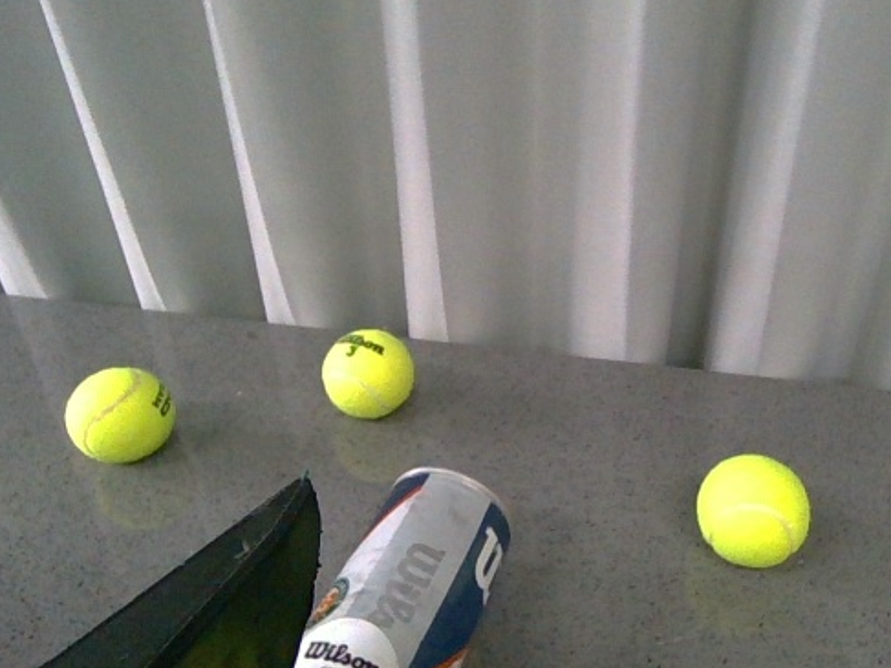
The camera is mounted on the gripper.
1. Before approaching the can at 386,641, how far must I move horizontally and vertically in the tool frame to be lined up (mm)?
left by 81 millimetres, down by 205 millimetres
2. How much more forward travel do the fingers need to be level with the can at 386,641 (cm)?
13.4 centimetres
